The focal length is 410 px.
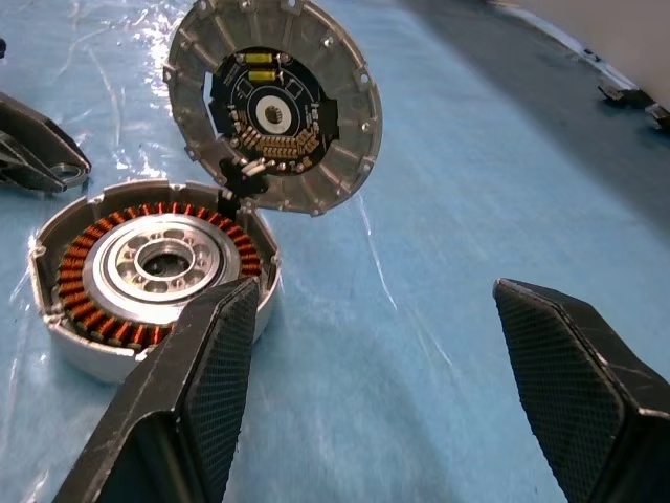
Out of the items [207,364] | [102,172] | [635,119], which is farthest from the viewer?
[635,119]

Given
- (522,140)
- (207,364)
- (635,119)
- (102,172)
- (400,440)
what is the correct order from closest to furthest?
(207,364) < (400,440) < (102,172) < (522,140) < (635,119)

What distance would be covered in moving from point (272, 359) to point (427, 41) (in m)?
0.481

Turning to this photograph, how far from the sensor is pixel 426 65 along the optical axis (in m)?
0.454

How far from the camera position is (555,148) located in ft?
1.268

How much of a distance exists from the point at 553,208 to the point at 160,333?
0.944ft

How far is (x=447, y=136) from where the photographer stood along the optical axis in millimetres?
349

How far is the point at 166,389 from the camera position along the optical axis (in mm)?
61

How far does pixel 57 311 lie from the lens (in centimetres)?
14.7

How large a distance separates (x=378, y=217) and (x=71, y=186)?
0.171 m

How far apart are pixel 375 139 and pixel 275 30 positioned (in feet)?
0.170

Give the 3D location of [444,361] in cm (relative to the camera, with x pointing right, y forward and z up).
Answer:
(5.3, 19.3, -4.9)

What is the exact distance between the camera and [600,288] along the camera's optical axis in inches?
10.15

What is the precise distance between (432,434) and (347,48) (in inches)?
5.87

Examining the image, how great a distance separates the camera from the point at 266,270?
0.594ft

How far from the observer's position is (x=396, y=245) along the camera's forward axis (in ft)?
0.791

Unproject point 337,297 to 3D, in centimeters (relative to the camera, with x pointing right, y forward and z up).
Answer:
(0.3, 20.5, -2.1)

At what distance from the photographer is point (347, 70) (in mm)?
144

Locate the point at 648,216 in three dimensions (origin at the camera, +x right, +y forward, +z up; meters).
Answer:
(0.262, 0.338, 0.033)

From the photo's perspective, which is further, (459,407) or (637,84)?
(637,84)

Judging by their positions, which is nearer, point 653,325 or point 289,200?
point 289,200

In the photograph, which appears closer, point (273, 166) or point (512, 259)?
point (273, 166)

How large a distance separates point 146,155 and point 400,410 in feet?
0.662
